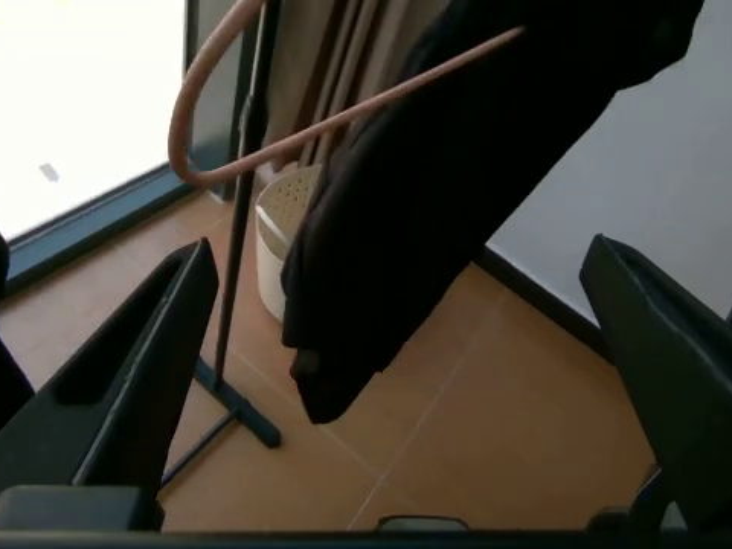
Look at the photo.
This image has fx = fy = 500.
What depth would a depth sensor at the camera report for the spot at pixel (516, 397), in inches?
=> 55.2 in
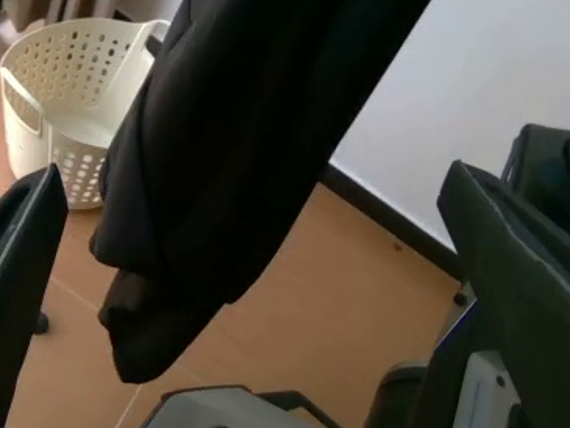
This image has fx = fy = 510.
What depth would a depth sensor at the camera report for the spot at pixel (489, 39), in inches?
=> 49.2 in
